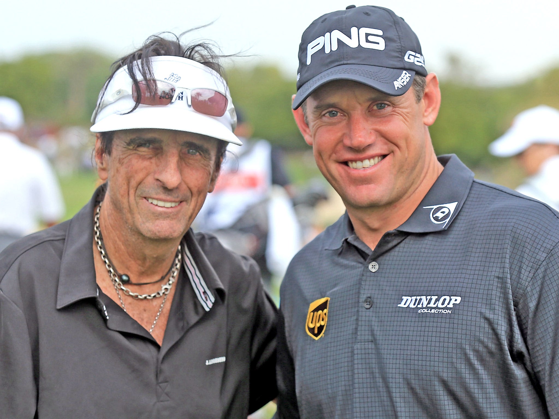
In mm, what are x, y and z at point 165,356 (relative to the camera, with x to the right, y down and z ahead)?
(-469, 606, 2496)

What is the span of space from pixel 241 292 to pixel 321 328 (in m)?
0.58

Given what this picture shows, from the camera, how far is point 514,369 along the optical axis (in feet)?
6.70

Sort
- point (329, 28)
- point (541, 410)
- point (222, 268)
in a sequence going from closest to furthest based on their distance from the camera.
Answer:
point (541, 410), point (329, 28), point (222, 268)

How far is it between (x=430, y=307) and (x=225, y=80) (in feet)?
4.74

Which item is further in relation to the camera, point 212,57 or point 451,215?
point 212,57

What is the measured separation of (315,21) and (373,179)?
751 mm

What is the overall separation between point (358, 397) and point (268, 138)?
1798 inches

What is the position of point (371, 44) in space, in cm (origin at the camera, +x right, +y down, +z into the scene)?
(37, -66, 241)

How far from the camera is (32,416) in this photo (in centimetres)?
221

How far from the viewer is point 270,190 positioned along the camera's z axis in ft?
22.6

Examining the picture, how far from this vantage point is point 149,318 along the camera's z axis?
2635 mm

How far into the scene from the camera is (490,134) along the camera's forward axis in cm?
3603

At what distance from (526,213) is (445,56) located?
34542 mm

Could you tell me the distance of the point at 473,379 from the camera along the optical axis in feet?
6.81

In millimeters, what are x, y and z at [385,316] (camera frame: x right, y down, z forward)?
(397, 403, 2266)

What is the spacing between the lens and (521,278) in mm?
2059

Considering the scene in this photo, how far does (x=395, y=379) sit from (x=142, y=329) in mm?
1026

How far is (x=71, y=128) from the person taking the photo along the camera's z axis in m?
5.42

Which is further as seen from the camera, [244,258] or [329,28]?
[244,258]

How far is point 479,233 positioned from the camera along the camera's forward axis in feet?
7.30

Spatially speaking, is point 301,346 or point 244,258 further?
point 244,258

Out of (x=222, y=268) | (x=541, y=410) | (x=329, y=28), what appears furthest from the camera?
(x=222, y=268)
